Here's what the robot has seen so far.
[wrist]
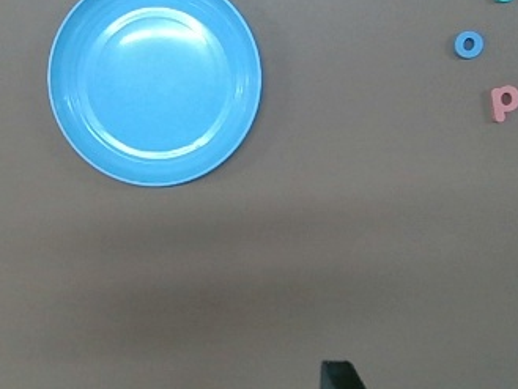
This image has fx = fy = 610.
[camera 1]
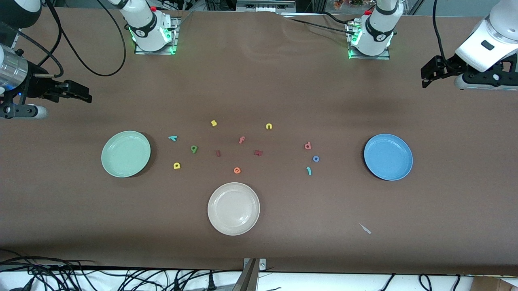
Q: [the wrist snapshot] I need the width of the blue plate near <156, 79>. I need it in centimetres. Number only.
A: 19.7
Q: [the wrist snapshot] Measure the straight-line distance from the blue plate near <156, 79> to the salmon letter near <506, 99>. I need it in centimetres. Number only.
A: 32.5
